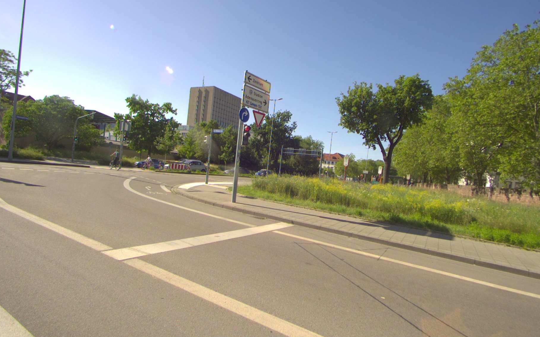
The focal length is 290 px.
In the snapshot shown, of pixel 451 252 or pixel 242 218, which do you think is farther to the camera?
pixel 242 218

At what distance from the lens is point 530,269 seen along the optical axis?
6.78 metres

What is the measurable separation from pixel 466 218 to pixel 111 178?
57.4 ft

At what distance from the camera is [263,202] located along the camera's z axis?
13188 millimetres

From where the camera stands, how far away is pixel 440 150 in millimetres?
40717

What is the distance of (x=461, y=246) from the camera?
835 centimetres

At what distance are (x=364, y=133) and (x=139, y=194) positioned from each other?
2184cm

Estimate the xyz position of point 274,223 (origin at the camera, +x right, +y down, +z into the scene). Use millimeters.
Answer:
(134, 1702, 9367)

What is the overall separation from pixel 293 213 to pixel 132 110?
49750 mm

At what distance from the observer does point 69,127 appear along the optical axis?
125 ft

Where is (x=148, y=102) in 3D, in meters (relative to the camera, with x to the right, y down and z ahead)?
(-21.41, -11.26, 51.54)

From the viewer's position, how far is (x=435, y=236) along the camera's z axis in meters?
9.44

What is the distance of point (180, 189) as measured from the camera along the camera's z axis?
15.4 meters

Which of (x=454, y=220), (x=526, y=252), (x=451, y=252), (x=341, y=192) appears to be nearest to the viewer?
(x=451, y=252)

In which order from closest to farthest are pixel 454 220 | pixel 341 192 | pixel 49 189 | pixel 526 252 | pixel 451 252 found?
pixel 451 252 → pixel 526 252 → pixel 49 189 → pixel 454 220 → pixel 341 192

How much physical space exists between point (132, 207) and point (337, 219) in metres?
6.98

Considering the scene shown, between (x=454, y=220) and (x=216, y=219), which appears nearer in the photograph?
(x=216, y=219)

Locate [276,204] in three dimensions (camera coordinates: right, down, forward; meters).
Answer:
(0.28, 1.55, 13.09)

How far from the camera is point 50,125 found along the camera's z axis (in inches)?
1447

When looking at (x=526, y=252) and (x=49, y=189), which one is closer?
(x=526, y=252)

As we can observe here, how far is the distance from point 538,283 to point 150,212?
9.48m

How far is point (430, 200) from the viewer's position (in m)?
13.3

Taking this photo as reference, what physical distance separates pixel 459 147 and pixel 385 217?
30.4 metres
